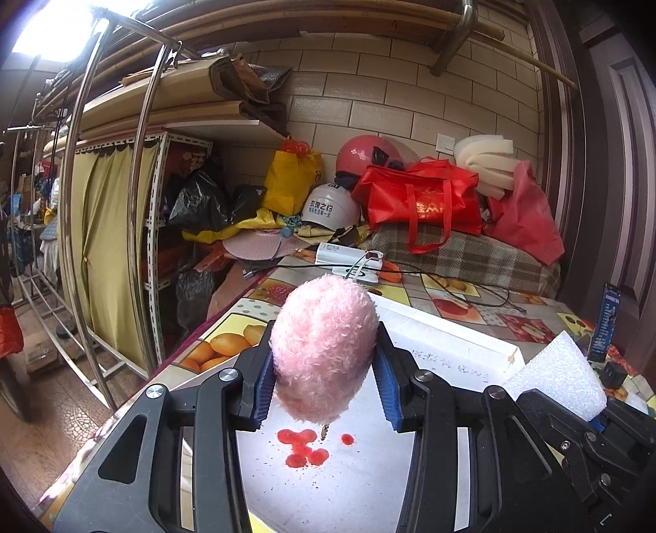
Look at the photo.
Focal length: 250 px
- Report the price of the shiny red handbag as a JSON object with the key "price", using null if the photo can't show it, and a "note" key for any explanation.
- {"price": null, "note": "The price of the red handbag can't be told from the photo."}
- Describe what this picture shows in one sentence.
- A black two-fingered gripper holds a fluffy pink object above a white tray with small red pieces in it, on a table with a food-patterned cover in a cluttered room with bags, helmets and metal racks.
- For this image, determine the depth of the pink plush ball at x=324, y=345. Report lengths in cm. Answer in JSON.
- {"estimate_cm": 8.3}
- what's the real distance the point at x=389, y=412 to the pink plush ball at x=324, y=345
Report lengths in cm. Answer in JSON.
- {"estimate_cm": 3.2}
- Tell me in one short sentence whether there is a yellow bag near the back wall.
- Yes, there is a yellow bag near the back wall.
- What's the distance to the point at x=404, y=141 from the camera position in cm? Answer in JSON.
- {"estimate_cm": 96.0}
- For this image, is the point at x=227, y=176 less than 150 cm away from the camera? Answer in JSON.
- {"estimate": true}
